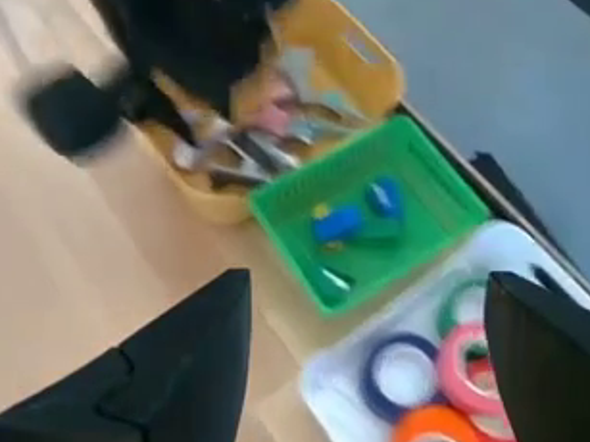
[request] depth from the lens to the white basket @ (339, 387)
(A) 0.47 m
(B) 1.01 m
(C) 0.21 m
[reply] (A)
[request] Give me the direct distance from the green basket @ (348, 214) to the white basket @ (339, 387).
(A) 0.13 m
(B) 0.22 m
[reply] (A)
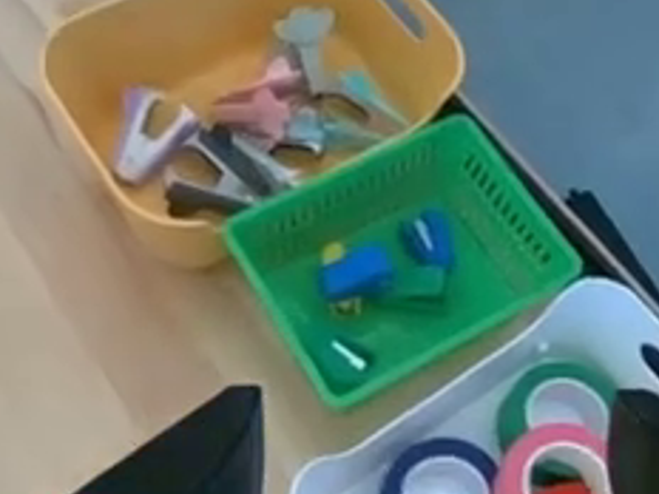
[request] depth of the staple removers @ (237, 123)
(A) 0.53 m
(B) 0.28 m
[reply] (A)
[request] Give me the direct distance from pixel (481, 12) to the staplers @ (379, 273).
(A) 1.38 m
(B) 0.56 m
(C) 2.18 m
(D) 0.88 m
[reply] (A)
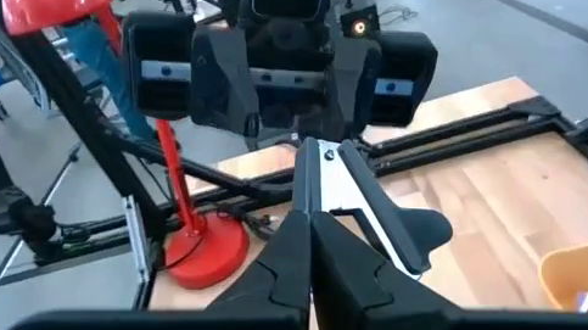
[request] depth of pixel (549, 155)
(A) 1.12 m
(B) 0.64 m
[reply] (B)
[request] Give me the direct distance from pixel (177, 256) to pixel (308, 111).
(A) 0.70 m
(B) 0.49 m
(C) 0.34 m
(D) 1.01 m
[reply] (B)
